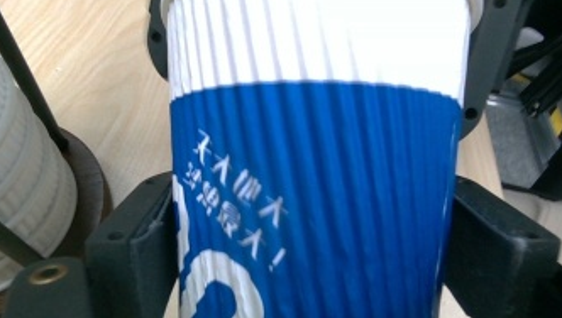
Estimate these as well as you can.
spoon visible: false
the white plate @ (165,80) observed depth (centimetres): not in frame
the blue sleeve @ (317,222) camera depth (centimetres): 6
